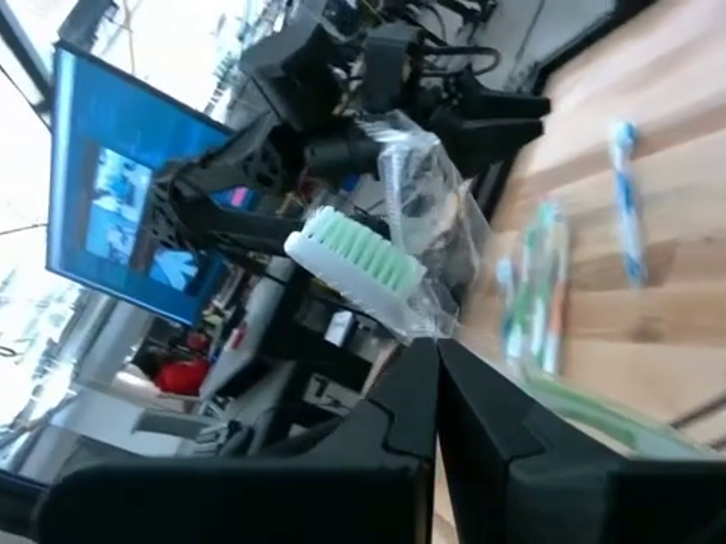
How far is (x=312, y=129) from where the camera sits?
417 millimetres

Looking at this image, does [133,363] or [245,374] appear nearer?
[245,374]

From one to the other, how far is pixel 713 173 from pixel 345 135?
0.28 m

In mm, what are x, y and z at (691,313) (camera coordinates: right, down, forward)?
(211, 27, 302)

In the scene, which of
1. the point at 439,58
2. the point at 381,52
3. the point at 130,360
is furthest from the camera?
the point at 130,360

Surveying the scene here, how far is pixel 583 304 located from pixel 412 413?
372 millimetres

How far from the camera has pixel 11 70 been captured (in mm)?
3595

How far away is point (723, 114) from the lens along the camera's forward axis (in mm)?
356

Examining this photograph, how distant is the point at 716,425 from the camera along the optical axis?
257 mm

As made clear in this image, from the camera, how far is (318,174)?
44.1 cm

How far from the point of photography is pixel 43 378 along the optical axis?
13.153 feet

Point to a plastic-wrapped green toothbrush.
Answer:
[359,260]

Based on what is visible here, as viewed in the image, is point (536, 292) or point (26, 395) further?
point (26, 395)

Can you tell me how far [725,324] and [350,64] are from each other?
31.4 centimetres

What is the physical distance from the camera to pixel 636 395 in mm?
311

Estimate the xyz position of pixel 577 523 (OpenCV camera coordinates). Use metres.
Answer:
(0.018, 0.021, 0.040)

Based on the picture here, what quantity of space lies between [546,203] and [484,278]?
11.1 cm

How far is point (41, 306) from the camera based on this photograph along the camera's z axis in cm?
397.3
